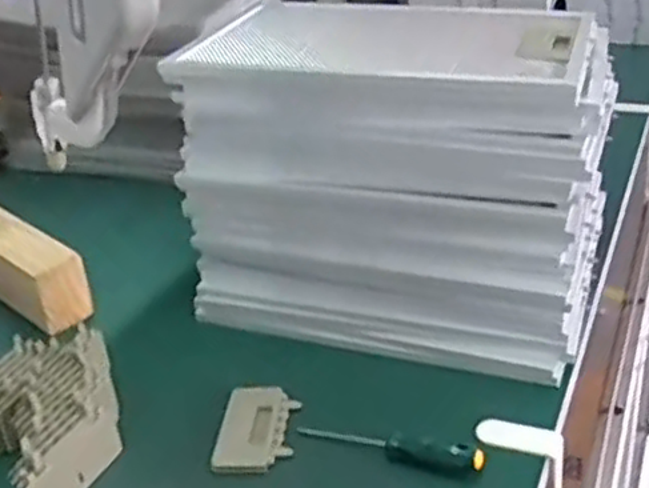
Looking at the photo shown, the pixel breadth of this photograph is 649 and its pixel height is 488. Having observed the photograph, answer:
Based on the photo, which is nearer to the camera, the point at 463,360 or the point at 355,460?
the point at 355,460

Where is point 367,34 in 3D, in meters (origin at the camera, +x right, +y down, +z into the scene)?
(0.045, -0.221, 0.876)

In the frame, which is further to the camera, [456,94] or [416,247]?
[416,247]

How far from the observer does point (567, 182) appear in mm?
610

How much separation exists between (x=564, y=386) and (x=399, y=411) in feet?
0.442

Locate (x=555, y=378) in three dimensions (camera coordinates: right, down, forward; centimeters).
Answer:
(18.4, 10.6, 67.0)

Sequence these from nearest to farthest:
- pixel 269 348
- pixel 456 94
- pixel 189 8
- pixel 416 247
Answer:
pixel 456 94
pixel 416 247
pixel 269 348
pixel 189 8

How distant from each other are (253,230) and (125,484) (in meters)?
0.227

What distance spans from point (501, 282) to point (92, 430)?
0.323 meters

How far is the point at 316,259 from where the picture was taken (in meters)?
0.728

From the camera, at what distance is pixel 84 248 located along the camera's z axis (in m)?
1.128

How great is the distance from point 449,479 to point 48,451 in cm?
27.6

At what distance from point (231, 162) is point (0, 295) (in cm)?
29.4

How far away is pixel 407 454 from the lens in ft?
2.015

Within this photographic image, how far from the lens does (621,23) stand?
4.716 ft

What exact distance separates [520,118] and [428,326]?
0.200 m

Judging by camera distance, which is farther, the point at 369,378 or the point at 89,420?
the point at 369,378

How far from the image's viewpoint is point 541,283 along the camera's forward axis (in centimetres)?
65.0

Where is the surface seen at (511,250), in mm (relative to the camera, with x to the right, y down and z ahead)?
(145, 5, 647)

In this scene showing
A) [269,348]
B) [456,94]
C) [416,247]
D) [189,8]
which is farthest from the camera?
[189,8]

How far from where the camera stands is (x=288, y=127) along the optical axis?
26.48 inches

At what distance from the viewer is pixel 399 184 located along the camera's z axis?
0.663 meters

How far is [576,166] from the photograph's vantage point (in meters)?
0.598
